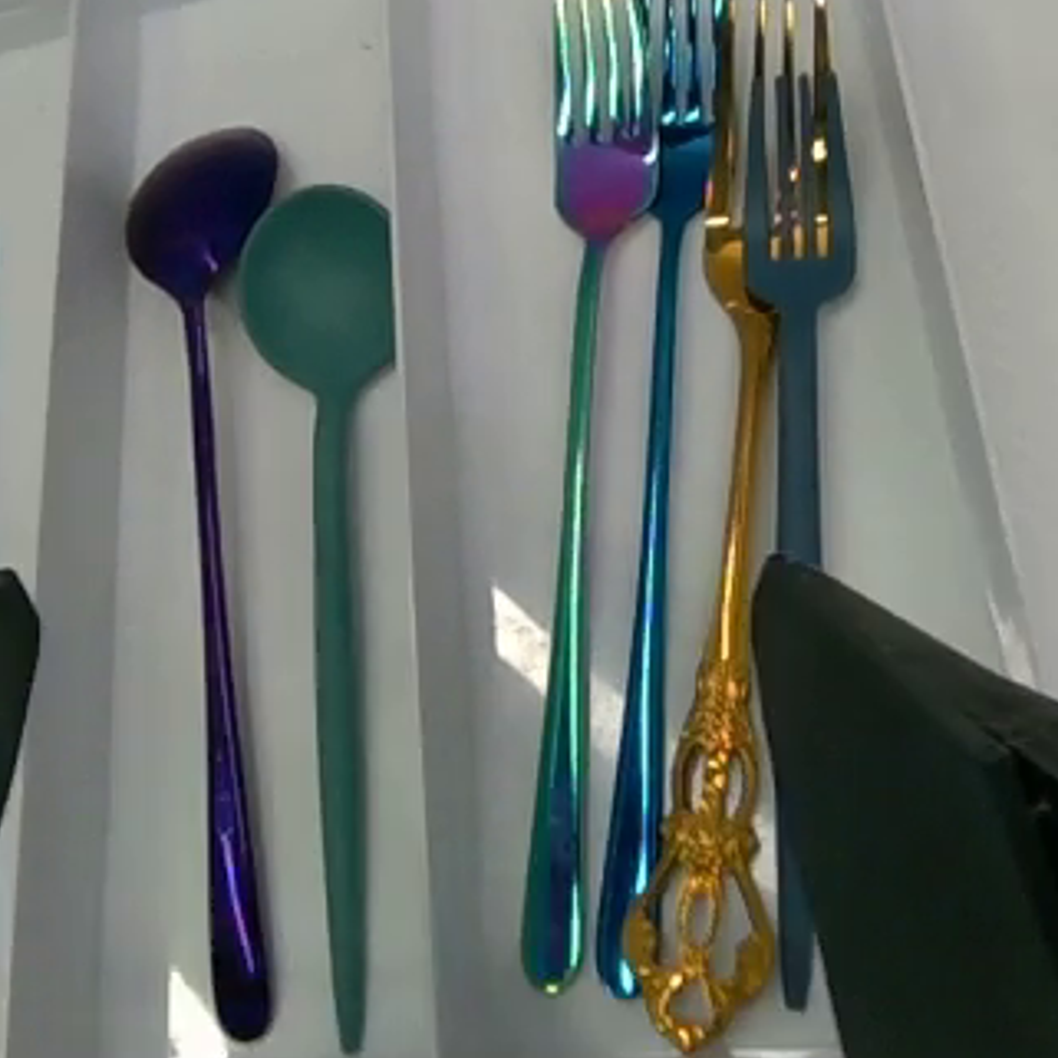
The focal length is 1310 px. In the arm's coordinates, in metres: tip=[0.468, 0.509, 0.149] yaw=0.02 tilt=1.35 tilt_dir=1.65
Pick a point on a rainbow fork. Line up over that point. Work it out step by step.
Rainbow fork: at (575, 519)
Where the gripper would land: (577, 779)
Gap right in the image ~ 0.003 m
Gap up in the image ~ 0.050 m
Image right, in the arm's axes = (cos(yaw), sin(yaw)) = (cos(0.02), sin(0.02)) = (1.000, 0.020)
Image up, in the arm's axes = (-sin(yaw), cos(yaw)) = (-0.020, 1.000)
Move = gap right * image right + gap up * image up = 0.003 * (1.000, 0.020) + 0.050 * (-0.020, 1.000) = (0.002, 0.050) m
Goal = tip + move = (0.468, 0.509) + (0.002, 0.050) = (0.470, 0.559) m
Distance to move = sqrt(0.002**2 + 0.050**2) = 0.050 m
Lined up to begin with (within 0.02 m)? 0.050 >= 0.02, so no
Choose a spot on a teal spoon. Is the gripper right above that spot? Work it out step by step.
Teal spoon: at (331, 548)
Where the gripper would land: (577, 779)
Gap right in the image ~ -0.048 m
Gap up in the image ~ 0.050 m
Image right, in the arm's axes = (cos(yaw), sin(yaw)) = (cos(0.02), sin(0.02)) = (1.000, 0.020)
Image up, in the arm's axes = (-sin(yaw), cos(yaw)) = (-0.020, 1.000)
Move = gap right * image right + gap up * image up = -0.048 * (1.000, 0.020) + 0.050 * (-0.020, 1.000) = (-0.049, 0.049) m
Goal = tip + move = (0.468, 0.509) + (-0.049, 0.049) = (0.419, 0.558) m
Distance to move = sqrt((-0.049)**2 + 0.049**2) = 0.069 m
Lined up (within 0.02 m)? 0.069 >= 0.02, so no
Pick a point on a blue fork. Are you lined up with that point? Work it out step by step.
Blue fork: at (654, 486)
Where the gripper would land: (577, 779)
Gap right in the image ~ 0.019 m
Gap up in the image ~ 0.056 m
Image right, in the arm's axes = (cos(yaw), sin(yaw)) = (cos(0.02), sin(0.02)) = (1.000, 0.020)
Image up, in the arm's axes = (-sin(yaw), cos(yaw)) = (-0.020, 1.000)
Move = gap right * image right + gap up * image up = 0.019 * (1.000, 0.020) + 0.056 * (-0.020, 1.000) = (0.018, 0.056) m
Goal = tip + move = (0.468, 0.509) + (0.018, 0.056) = (0.486, 0.565) m
Distance to move = sqrt(0.018**2 + 0.056**2) = 0.059 m
Lined up (within 0.02 m)? 0.059 >= 0.02, so no
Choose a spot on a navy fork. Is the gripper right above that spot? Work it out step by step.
Navy fork: at (799, 486)
Where the gripper would land: (577, 779)
Gap right in the image ~ 0.046 m
Gap up in the image ~ 0.052 m
Image right, in the arm's axes = (cos(yaw), sin(yaw)) = (cos(0.02), sin(0.02)) = (1.000, 0.020)
Image up, in the arm's axes = (-sin(yaw), cos(yaw)) = (-0.020, 1.000)
Move = gap right * image right + gap up * image up = 0.046 * (1.000, 0.020) + 0.052 * (-0.020, 1.000) = (0.045, 0.053) m
Goal = tip + move = (0.468, 0.509) + (0.045, 0.053) = (0.513, 0.562) m
Distance to move = sqrt(0.045**2 + 0.053**2) = 0.070 m
Lined up (within 0.02 m)? 0.070 >= 0.02, so no
